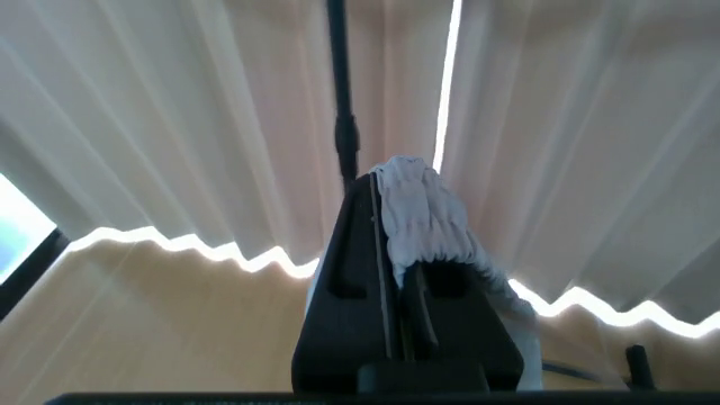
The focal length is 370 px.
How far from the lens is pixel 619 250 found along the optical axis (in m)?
0.838

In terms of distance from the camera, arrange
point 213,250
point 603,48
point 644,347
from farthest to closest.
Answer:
point 213,250, point 644,347, point 603,48

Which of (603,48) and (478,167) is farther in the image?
(478,167)

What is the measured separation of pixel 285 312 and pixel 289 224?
13.57 inches

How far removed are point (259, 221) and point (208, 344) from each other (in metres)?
0.444

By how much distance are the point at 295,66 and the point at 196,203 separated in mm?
634

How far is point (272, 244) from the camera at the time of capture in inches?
47.38

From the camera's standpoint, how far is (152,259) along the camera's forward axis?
1.380 m

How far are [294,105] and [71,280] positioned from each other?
1.228 meters

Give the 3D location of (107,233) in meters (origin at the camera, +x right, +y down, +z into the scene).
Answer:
(-1.009, 0.127, 1.456)

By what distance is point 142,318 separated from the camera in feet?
4.045

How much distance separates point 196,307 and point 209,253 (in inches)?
8.33

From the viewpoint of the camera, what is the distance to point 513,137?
66.0 centimetres

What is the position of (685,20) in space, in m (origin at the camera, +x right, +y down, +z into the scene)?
(0.430, -0.237, 0.476)

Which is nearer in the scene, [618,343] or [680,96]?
[680,96]

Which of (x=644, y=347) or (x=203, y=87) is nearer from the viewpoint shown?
(x=203, y=87)

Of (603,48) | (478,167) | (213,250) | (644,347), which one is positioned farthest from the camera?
(213,250)

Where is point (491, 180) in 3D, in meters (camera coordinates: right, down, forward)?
(0.275, -0.044, 0.751)

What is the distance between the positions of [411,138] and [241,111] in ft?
1.197

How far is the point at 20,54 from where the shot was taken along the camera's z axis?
2.712ft

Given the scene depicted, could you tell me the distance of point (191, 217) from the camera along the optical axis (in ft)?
3.889

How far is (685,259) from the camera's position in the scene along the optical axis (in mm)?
806

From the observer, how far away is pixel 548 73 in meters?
0.558
